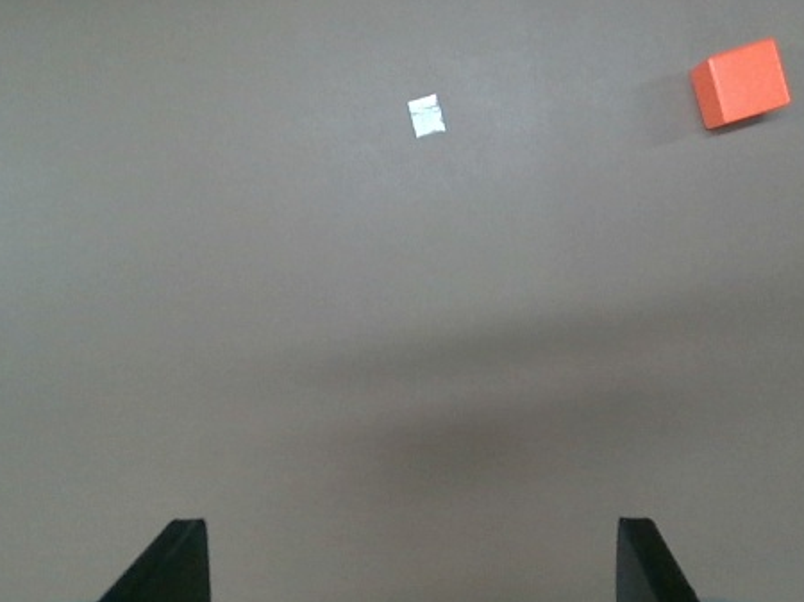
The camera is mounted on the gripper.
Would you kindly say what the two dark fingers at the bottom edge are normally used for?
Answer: Gripping and picking up objects
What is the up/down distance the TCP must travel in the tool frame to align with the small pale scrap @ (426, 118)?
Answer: Looks like 15 centimetres up.
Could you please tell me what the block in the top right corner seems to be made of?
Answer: Possibly painted wood
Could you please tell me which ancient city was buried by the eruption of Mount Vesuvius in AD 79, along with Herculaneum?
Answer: Pompeii
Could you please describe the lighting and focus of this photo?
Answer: The lighting is dim and fairly soft, and the image looks slightly soft and grainy.
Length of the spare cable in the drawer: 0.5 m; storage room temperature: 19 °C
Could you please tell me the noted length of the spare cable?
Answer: The spare cable is noted as 0.5 m long.
